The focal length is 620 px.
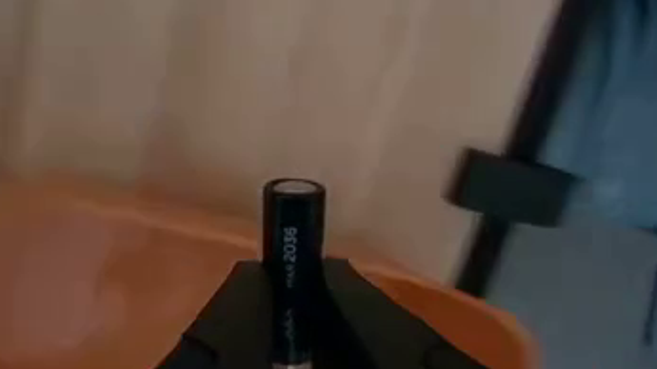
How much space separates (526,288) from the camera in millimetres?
314

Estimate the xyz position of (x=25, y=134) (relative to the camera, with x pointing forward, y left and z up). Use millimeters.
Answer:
(203, 106, 18)

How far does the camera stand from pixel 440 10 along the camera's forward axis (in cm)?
25.1

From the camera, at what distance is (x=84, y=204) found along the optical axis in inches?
8.43

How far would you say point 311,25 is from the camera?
0.232 m

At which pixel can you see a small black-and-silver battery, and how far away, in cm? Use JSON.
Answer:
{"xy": [288, 280], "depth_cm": 9.9}

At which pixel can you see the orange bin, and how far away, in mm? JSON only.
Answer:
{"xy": [56, 307], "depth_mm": 226}

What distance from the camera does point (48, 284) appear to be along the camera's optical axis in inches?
8.75

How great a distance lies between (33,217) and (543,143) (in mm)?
216

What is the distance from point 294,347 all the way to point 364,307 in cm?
2.2

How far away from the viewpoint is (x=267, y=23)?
22.5 cm

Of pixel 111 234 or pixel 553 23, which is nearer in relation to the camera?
pixel 111 234

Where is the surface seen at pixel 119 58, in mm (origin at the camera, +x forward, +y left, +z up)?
(208, 74, 45)

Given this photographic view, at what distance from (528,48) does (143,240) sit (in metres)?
0.177

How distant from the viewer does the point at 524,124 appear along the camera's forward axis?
282 millimetres

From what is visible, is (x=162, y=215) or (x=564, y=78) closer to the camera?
(x=162, y=215)

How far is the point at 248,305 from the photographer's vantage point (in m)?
0.083

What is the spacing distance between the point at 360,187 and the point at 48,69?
0.131 meters

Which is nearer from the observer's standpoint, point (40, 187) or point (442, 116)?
point (40, 187)
